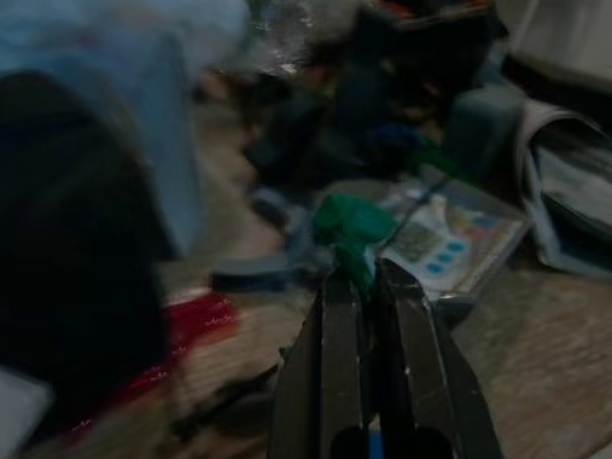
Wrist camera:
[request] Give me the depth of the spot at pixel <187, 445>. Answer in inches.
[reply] 5.9
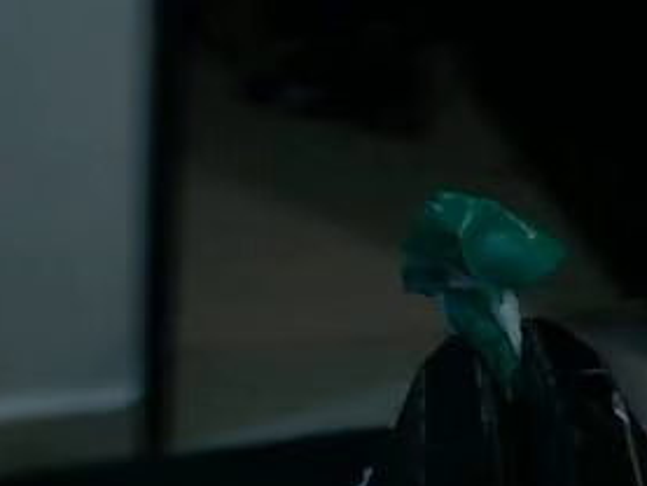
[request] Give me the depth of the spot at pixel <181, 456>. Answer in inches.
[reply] 40.5
